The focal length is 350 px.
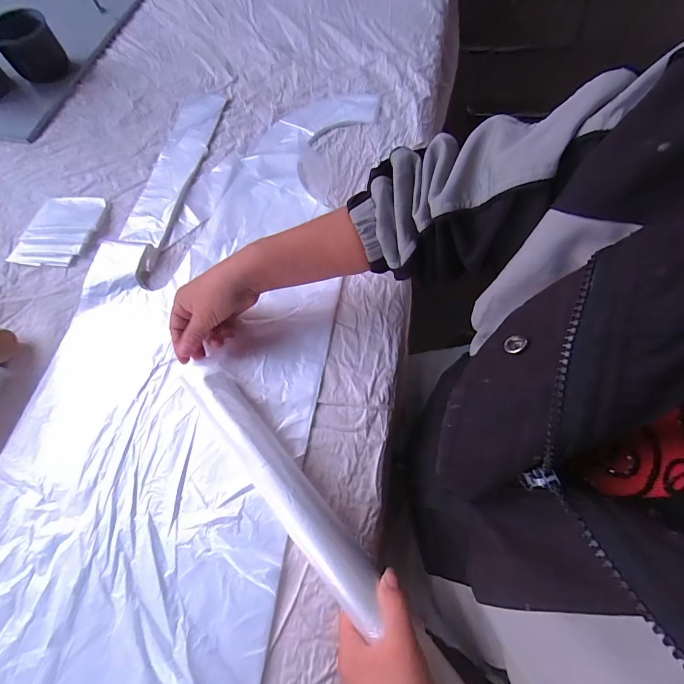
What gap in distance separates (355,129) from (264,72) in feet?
0.683

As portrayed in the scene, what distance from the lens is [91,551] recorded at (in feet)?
1.095

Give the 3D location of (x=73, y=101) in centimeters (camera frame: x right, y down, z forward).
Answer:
(-45.1, -40.5, 58.6)

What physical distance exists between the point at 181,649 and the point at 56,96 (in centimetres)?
81.7

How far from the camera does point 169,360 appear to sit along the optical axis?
0.405 meters

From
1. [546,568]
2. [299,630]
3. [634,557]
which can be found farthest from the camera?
[299,630]

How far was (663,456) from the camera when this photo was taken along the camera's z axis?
165 millimetres

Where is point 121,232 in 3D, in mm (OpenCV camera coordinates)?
(-295, -147, 471)

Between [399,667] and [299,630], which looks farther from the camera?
[299,630]

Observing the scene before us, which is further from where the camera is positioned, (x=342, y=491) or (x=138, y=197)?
(x=138, y=197)

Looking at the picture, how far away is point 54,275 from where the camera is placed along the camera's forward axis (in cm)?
45.5

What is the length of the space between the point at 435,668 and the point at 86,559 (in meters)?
0.315

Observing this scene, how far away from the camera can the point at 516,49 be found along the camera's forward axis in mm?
1609

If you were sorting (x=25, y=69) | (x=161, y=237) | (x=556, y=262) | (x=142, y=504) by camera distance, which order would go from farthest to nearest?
(x=25, y=69) > (x=161, y=237) > (x=142, y=504) > (x=556, y=262)

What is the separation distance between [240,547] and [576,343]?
326mm

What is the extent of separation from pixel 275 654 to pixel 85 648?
0.518 feet

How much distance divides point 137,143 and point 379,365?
514mm

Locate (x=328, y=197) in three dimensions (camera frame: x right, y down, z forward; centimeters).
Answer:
(-1.9, -20.2, 48.6)

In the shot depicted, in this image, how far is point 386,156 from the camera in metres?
0.512

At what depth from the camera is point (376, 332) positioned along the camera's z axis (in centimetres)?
41.8

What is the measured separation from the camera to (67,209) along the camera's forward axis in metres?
0.478

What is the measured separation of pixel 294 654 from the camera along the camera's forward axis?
0.306 meters

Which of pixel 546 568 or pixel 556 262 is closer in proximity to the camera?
pixel 546 568
